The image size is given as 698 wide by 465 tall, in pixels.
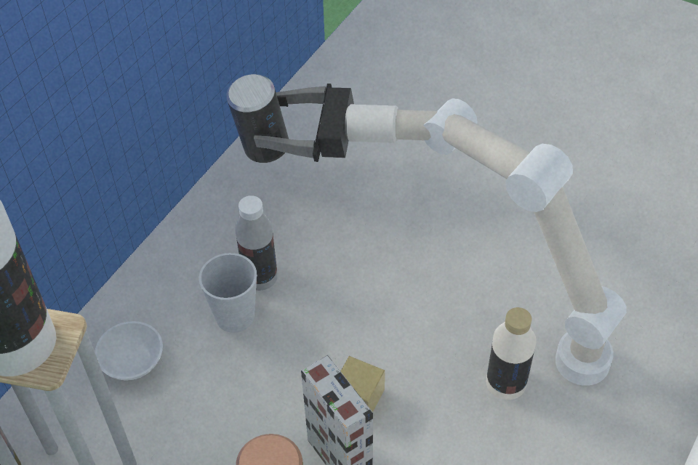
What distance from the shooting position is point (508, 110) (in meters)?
1.66

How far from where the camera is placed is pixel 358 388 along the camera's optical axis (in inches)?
51.16

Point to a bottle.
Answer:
[257,240]

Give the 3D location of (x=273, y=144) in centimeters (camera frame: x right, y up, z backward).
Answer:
(-10.2, 12.0, -145.2)

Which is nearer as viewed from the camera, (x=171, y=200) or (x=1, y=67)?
(x=1, y=67)

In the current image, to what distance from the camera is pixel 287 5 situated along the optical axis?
7.142 feet

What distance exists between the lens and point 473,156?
4.326 feet

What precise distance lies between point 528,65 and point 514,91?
6.6 cm

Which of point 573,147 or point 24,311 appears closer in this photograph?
point 24,311

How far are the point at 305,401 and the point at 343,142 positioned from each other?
1.247 feet

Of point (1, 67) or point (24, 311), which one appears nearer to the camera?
point (24, 311)

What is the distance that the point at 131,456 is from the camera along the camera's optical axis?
4.174 feet

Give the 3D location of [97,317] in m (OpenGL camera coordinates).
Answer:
(-0.337, -0.113, -1.430)

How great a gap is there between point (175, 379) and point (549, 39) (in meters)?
0.84

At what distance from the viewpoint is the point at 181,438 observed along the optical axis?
131.6 centimetres

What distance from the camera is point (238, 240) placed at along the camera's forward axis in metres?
1.39

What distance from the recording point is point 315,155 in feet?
4.69

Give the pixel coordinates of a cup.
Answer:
(229, 283)

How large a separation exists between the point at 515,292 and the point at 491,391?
0.16 m
